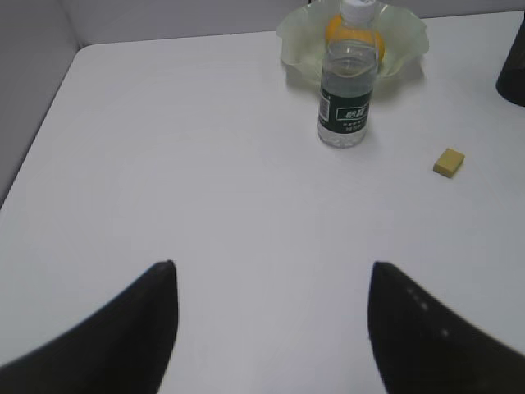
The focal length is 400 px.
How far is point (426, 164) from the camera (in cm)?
46.9
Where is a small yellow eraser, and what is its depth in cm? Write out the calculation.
Location: (451, 159)
Edge pixels: (440, 157), (458, 168)
Size in pixels = √((458 − 440)² + (168 − 157)²) = 21 px
Physical size ≈ 2.3 cm
Distance from the camera = focal length × physical size ÷ size in pixels = 400 × 2.3 ÷ 21 = 43.8 cm
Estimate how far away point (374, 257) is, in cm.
39.1
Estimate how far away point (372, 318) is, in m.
0.11
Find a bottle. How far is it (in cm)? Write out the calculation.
Location: (350, 61)
Edge pixels: (322, 70), (376, 76)
Size in pixels = √((376 − 322)² + (76 − 70)²) = 54 px
Physical size ≈ 5.7 cm
Distance from the camera = focal length × physical size ÷ size in pixels = 400 × 5.7 ÷ 54 = 42.2 cm
